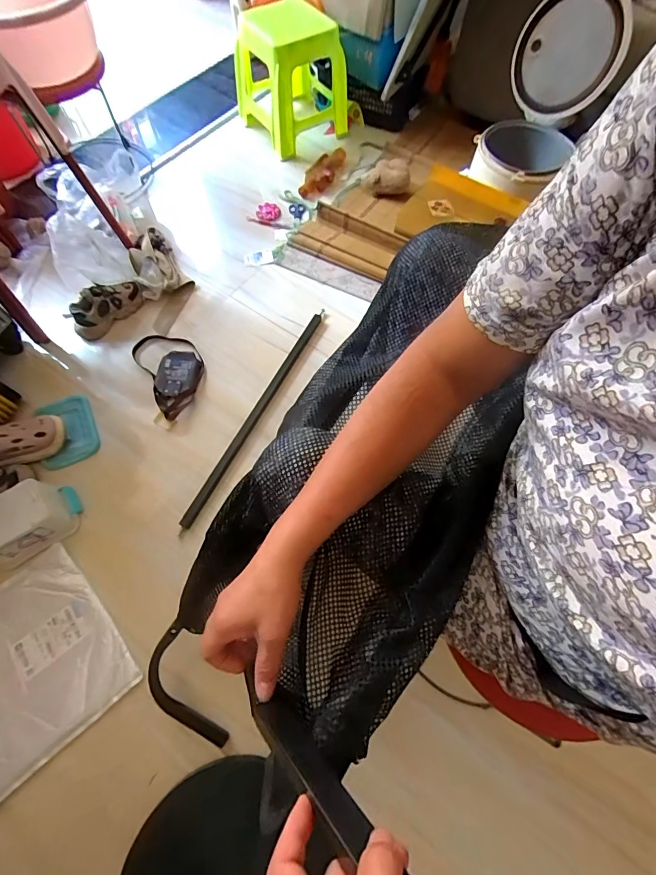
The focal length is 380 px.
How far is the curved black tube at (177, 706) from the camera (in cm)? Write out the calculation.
Edge pixels: (167, 629), (221, 749)
True size ~ 23.6 cm
Size in the image = sqrt((221 - 167)**2 + (749 - 629)**2) = 132 px
Depth = focal length * true size / size in the image = 380 * 23.6 / 132 = 67.9 cm
